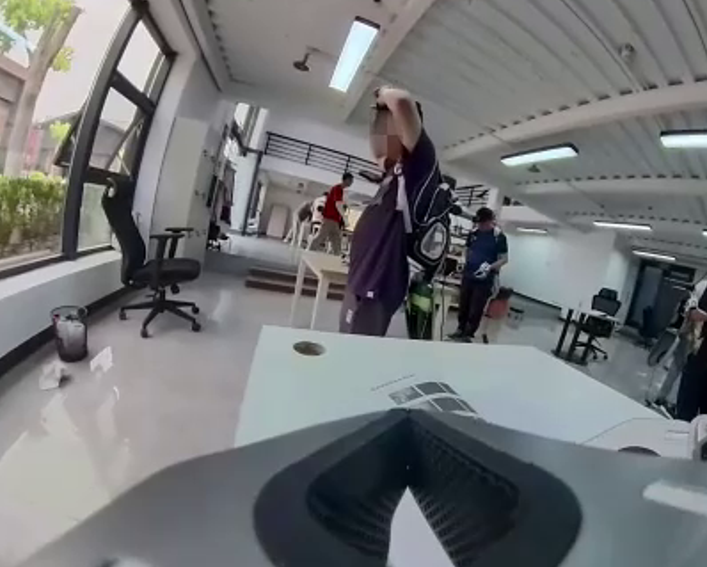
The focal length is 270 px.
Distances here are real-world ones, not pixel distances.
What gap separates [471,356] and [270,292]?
3268 millimetres

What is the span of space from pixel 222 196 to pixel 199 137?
1.61 meters

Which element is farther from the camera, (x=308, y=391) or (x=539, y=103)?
(x=539, y=103)

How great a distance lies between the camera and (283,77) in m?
3.12

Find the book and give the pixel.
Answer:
[430, 400]

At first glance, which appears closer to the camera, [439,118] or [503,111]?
[503,111]

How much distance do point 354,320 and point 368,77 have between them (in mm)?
2689

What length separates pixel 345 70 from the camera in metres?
2.15

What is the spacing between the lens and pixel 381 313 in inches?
42.42

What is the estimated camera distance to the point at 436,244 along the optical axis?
3.433ft

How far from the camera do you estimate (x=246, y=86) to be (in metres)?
3.40

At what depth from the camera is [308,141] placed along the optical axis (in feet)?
16.79

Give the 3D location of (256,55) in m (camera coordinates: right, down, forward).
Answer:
(-1.284, -2.730, 2.657)

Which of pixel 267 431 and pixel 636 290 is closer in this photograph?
pixel 267 431

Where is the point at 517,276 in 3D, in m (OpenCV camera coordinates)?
(3.564, -0.157, 5.134)

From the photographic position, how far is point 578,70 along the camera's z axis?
55.04 inches

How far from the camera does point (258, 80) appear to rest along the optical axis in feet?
10.83

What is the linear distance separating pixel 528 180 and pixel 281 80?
4451 mm
